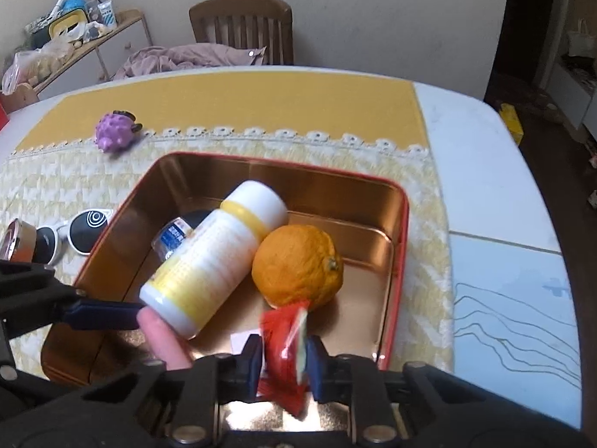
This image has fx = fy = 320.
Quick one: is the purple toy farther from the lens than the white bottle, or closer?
farther
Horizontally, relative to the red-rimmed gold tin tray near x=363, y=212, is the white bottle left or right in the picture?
left
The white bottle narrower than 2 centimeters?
No
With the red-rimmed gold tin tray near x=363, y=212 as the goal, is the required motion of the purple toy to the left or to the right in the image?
right
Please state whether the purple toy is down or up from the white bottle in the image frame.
up
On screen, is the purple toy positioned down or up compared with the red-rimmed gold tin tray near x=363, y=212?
up
